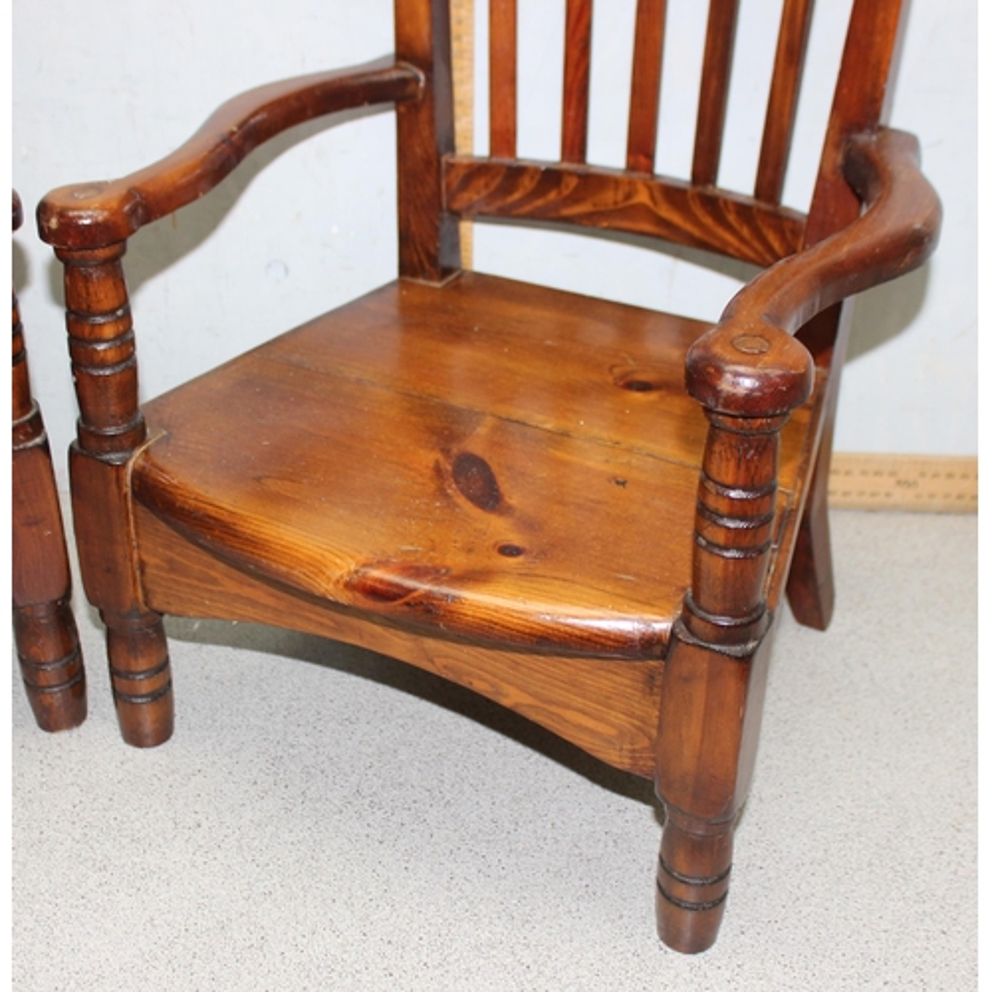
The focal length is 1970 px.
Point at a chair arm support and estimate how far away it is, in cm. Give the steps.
Position in the image: (213, 151)
Edges: (42, 239), (403, 64)
Size in the image = √((403 − 42)² + (239 − 64)²) = 401 px
Physical size ≈ 31.7 cm
Distance from the camera = focal length × physical size ÷ size in the image = 1970 × 31.7 ÷ 401 = 155.7 cm
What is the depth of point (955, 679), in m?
1.893
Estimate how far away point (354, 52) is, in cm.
192.2
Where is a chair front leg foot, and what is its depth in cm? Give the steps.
Position in the image: (693, 881)
Edges: (687, 953), (697, 822)
Size in the image = √((697 − 687)² + (953 − 822)²) = 131 px
Physical size ≈ 10.1 cm
Distance from the camera = focal length × physical size ÷ size in the image = 1970 × 10.1 ÷ 131 = 151.9 cm
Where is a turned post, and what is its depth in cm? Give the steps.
Position in the image: (723, 620)
Edges: (687, 947), (752, 328)
Size in the image = √((752 − 687)² + (947 − 328)²) = 622 px
Physical size ≈ 43.3 cm
Distance from the camera = focal length × physical size ÷ size in the image = 1970 × 43.3 ÷ 622 = 137.1 cm
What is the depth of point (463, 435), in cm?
156.6
